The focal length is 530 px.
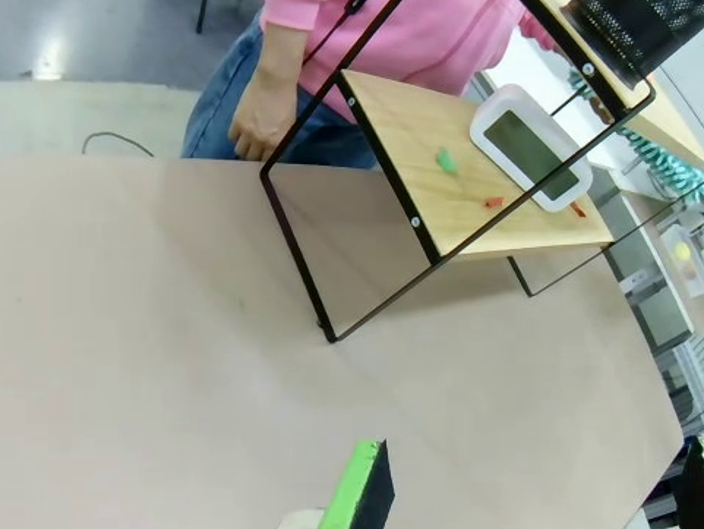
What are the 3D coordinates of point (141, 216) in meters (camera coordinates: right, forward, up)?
(-0.206, 0.490, 0.051)

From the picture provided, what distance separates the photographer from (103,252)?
444mm

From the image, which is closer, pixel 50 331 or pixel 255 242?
pixel 50 331

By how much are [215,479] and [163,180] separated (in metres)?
0.313

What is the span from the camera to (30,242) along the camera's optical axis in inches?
15.61

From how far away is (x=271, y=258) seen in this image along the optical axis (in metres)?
0.570

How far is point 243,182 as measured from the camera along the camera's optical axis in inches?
23.85

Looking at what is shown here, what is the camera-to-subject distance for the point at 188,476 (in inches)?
15.58

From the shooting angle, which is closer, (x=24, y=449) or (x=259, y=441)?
(x=24, y=449)

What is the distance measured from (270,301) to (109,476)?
0.251 metres

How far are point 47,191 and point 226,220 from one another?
0.192m

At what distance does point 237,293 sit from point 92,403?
188 mm

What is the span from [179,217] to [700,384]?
142.8 cm

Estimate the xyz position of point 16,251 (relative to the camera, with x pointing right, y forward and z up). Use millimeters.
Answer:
(-280, 383, 18)

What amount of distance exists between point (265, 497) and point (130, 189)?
32.5cm

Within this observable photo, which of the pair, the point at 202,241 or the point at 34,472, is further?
the point at 202,241

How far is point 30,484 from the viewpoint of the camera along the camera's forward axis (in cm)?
29.4

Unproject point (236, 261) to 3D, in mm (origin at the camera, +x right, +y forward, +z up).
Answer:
(-119, 534, 4)

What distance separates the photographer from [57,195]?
1.447 feet

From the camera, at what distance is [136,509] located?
0.346m

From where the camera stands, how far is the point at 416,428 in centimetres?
51.7
